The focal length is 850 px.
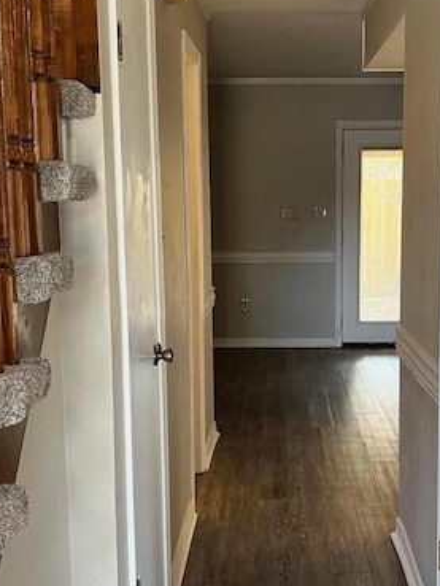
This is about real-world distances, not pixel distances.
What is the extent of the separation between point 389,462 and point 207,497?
1027 millimetres

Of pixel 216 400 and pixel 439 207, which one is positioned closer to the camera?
pixel 439 207

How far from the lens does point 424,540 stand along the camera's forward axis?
2738 millimetres

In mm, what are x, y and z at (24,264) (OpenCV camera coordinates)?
(-332, -47, 1489)

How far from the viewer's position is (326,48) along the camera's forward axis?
574 centimetres

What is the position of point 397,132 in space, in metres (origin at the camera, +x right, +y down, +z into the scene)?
(1.54, -1.37, 7.32)

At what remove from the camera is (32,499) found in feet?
5.92

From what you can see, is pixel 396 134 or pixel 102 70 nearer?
pixel 102 70

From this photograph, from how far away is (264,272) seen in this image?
24.6 ft

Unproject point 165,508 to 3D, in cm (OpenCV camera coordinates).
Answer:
(-18, 71, 276)

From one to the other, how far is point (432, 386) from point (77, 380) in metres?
1.14

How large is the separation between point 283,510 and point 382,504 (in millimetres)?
454

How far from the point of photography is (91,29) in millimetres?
1843

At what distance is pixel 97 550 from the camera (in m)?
2.08

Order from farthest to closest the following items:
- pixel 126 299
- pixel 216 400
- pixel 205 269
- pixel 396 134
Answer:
pixel 396 134 > pixel 216 400 > pixel 205 269 > pixel 126 299

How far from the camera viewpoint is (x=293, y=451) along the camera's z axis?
456 centimetres

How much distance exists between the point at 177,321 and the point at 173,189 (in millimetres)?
495

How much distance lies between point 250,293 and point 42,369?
6.05 metres

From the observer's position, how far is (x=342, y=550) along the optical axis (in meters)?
3.28

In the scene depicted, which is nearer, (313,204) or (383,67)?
(383,67)

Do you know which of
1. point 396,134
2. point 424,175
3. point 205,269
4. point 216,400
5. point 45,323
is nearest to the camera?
point 45,323

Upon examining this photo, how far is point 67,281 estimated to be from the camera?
5.36ft

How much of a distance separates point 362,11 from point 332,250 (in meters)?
3.24
